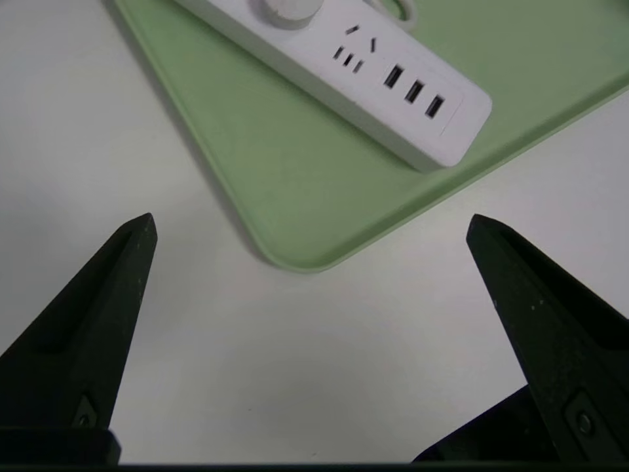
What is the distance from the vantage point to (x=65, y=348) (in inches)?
2.84

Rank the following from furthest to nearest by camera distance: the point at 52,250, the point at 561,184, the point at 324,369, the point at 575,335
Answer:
the point at 561,184
the point at 324,369
the point at 52,250
the point at 575,335

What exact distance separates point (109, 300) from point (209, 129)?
0.181 m

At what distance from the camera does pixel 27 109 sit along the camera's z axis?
0.229 meters

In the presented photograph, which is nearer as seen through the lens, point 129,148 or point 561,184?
point 129,148

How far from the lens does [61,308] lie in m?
0.079

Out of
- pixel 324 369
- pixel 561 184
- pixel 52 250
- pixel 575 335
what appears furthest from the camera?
pixel 561 184

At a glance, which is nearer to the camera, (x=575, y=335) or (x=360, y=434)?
(x=575, y=335)

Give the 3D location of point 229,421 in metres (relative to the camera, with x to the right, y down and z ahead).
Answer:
(-0.054, 0.117, 0.261)

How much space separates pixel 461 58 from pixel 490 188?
8.4 centimetres

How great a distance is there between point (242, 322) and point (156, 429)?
0.279ft

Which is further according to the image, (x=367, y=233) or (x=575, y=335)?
(x=367, y=233)

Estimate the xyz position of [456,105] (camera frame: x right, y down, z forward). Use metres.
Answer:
(0.078, -0.072, 0.241)

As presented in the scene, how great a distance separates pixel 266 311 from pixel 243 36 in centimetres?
16.0

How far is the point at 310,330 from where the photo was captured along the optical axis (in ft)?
0.876

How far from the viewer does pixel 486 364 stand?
28.9 centimetres

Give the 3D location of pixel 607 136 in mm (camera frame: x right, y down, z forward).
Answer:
(193, -65, 295)

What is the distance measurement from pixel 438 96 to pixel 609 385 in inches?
7.72

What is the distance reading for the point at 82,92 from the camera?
9.24 inches

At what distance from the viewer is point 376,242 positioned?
27.2 cm

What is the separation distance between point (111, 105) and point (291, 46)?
0.110 metres

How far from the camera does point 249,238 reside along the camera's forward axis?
25.8 centimetres

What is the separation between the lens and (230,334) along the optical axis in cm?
25.8
